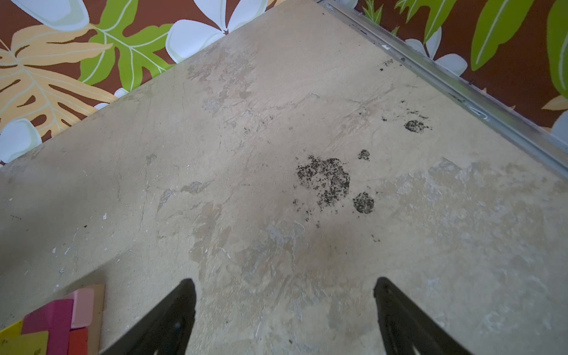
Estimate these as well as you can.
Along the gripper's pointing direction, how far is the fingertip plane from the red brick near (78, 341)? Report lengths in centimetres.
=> 3.4 cm
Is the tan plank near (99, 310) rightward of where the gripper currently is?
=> No
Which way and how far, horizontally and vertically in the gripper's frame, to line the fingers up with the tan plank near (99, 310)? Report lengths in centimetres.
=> Left 18.1 cm, down 11.3 cm
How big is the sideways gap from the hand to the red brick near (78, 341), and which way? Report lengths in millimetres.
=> Left 175 mm
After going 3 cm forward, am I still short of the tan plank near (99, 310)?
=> Yes
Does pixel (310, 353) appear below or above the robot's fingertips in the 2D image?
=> Below
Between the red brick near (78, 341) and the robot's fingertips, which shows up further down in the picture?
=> The red brick near (78, 341)
